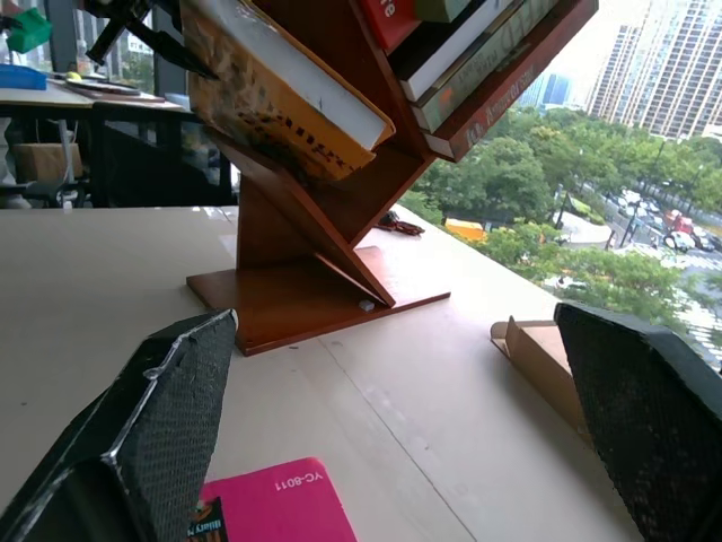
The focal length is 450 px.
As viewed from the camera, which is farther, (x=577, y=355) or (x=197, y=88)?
(x=197, y=88)

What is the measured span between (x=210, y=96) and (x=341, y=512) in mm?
337

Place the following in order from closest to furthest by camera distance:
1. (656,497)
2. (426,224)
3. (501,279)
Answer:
(656,497)
(501,279)
(426,224)

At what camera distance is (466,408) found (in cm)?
38.4

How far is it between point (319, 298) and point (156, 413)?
44.2cm

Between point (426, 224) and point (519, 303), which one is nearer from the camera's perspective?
point (519, 303)

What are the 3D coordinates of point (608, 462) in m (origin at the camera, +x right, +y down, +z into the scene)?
(0.046, 0.034, 0.080)

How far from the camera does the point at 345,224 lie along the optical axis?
0.46 m

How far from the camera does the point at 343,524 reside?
0.810 feet

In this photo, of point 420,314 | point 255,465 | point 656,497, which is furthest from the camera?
point 420,314

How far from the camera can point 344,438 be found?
0.34 m

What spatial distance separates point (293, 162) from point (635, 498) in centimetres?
37.7

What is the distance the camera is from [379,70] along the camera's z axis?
0.39 meters

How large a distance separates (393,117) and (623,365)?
0.39 meters

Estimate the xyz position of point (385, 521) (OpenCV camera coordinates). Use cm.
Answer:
(2.0, 15.8, 28.0)

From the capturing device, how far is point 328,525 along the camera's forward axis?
0.25 meters

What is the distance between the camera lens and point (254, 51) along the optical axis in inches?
11.37

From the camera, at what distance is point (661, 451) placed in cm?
6.7

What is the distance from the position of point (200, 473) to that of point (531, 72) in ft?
1.49

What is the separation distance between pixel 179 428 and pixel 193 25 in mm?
327

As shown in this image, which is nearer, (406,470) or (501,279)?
(406,470)

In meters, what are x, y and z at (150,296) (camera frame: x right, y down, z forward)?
(-0.222, 0.027, 0.485)

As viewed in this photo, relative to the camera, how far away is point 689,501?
0.06 m
